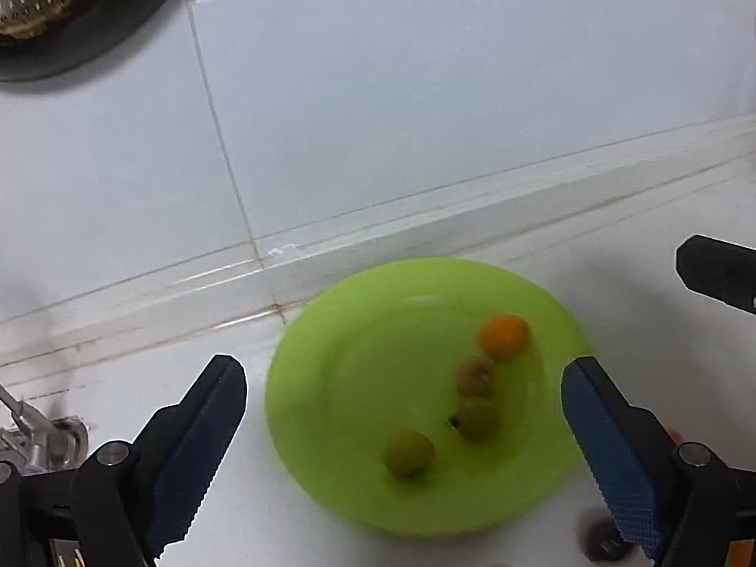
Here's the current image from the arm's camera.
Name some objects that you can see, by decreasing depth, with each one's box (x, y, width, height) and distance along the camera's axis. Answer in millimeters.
- green plate: [266, 258, 325, 279], 316 mm
- orange fruit: [476, 315, 54, 46], 290 mm
- yellow fruit: [456, 356, 39, 40], 270 mm
- green fruit: [451, 396, 50, 46], 249 mm
- green fruit: [384, 430, 51, 49], 237 mm
- dark purple fruit: [583, 517, 52, 46], 181 mm

